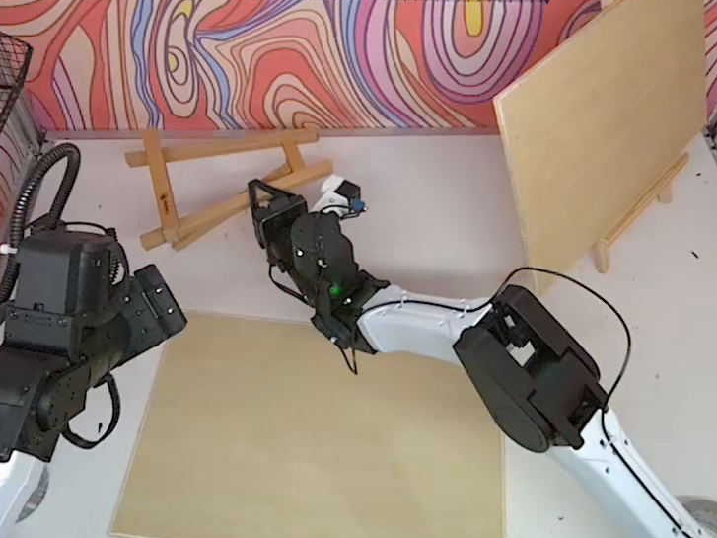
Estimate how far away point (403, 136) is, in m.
1.26
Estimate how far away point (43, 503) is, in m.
0.84
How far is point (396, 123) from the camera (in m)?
1.26
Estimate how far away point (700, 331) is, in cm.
98.9
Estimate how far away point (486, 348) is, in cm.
64.1
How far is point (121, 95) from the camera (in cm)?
120.2
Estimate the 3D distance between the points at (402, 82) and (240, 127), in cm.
29.3
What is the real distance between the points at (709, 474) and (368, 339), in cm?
45.4
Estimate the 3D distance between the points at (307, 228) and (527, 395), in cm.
30.5
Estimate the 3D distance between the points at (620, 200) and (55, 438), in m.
0.80
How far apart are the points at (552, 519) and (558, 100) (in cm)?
48.2
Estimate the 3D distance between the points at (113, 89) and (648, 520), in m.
0.97
